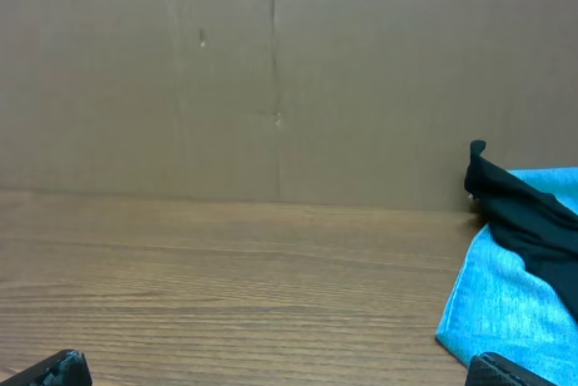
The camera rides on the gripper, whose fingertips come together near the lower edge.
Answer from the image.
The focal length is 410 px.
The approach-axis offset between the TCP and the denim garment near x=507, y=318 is 23.0cm.
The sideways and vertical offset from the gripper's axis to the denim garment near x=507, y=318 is 21.0cm right and 16.2cm down.
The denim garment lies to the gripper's right.
